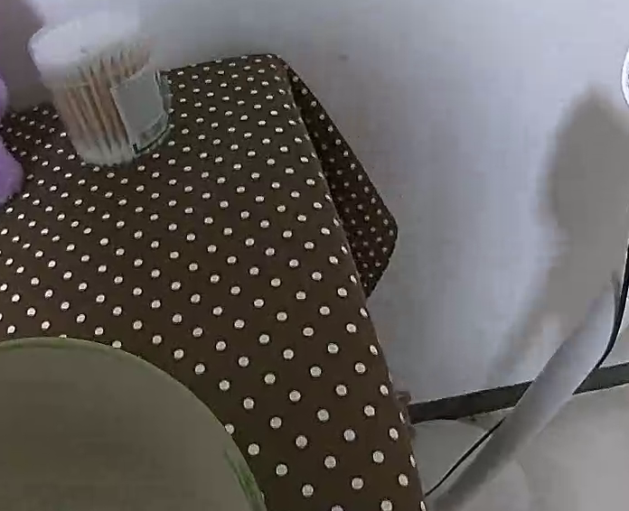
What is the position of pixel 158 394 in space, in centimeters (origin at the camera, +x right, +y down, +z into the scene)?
(-3.6, 3.1, 12.1)

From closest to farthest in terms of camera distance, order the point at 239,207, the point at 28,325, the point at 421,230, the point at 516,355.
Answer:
1. the point at 28,325
2. the point at 239,207
3. the point at 421,230
4. the point at 516,355

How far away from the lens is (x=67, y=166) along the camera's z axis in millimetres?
284

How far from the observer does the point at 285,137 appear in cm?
28.7

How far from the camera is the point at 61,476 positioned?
0.432 feet

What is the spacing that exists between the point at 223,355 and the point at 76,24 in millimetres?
184

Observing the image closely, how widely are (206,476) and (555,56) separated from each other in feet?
1.41

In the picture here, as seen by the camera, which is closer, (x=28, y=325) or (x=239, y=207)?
(x=28, y=325)

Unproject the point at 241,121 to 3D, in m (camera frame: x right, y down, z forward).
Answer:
(-0.037, -0.074, 0.298)

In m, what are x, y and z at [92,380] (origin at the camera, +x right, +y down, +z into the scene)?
(-0.054, 0.030, 0.127)

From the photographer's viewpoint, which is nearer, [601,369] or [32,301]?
[32,301]

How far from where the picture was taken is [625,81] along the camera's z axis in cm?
30.3

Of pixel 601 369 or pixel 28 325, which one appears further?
pixel 601 369

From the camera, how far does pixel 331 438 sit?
17.9cm

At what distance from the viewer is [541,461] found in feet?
2.90

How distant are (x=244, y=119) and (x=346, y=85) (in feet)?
0.43

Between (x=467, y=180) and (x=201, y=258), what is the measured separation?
1.096 feet

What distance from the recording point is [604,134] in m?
0.48

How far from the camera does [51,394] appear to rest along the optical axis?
12.8 centimetres

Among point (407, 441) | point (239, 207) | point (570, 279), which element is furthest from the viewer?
point (570, 279)

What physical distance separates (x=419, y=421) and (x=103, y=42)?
2.677 ft

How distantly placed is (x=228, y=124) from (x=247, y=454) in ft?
0.61

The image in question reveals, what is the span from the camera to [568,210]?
55.2 cm
